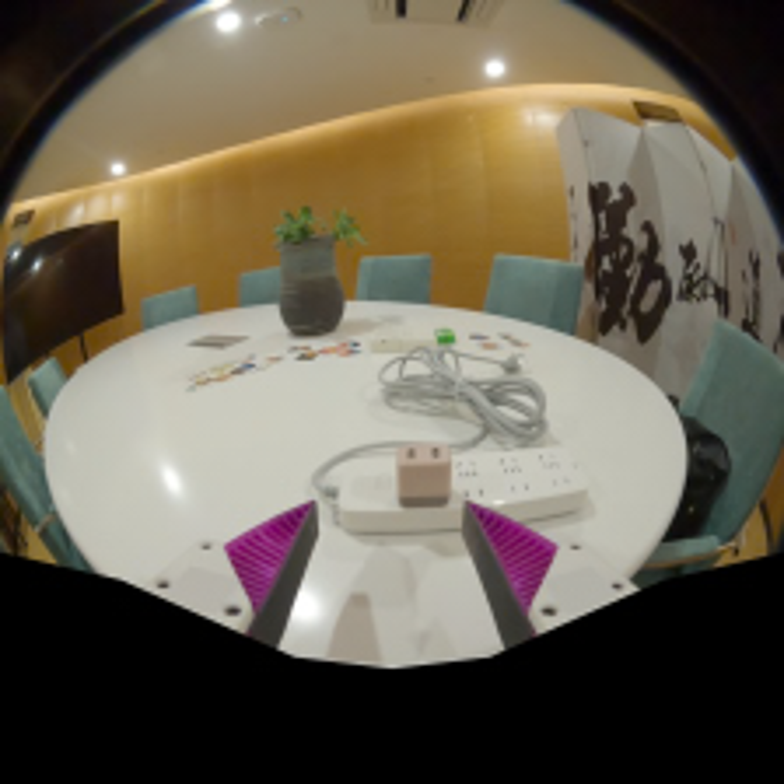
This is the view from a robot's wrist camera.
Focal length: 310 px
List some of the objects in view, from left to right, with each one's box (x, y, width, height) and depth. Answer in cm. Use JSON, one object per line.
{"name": "teal chair", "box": [140, 287, 60, 42], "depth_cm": 172.5}
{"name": "teal chair", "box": [238, 266, 42, 42], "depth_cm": 187.3}
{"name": "green leafy plant", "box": [273, 206, 95, 42], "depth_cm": 71.9}
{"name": "dark gray vase", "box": [276, 234, 67, 102], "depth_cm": 79.1}
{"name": "white power strip", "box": [340, 448, 248, 88], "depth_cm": 24.0}
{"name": "teal chair", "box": [357, 256, 73, 48], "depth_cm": 173.2}
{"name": "white power strip", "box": [368, 326, 70, 28], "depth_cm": 68.8}
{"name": "pink power adapter", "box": [396, 444, 56, 64], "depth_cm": 21.4}
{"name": "small green box", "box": [434, 329, 21, 17], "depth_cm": 71.6}
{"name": "teal chair", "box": [483, 256, 101, 80], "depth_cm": 124.1}

